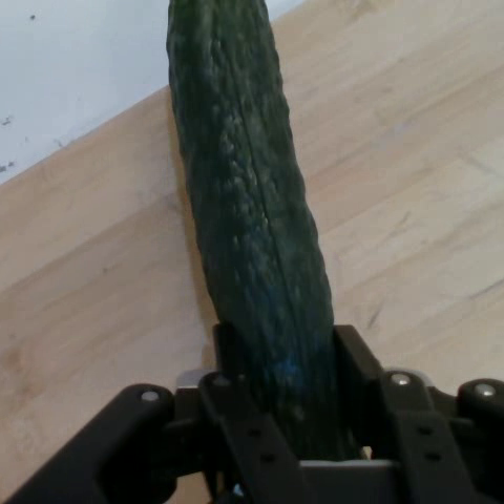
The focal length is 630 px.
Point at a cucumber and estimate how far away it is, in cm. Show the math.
Location: (252, 209)
Opposite edges: (198, 243), (313, 218)
Apparent size = sqrt((313 - 198)^2 + (243 - 218)^2) = 118 px
Actual size ≈ 3.3 cm
Depth = focal length * actual size / apparent size = 630 * 3.3 / 118 = 17.6 cm
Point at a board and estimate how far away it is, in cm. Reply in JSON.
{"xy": [41, 305], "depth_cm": 27.8}
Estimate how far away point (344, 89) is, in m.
0.27
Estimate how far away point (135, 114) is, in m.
0.29
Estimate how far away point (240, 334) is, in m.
0.17
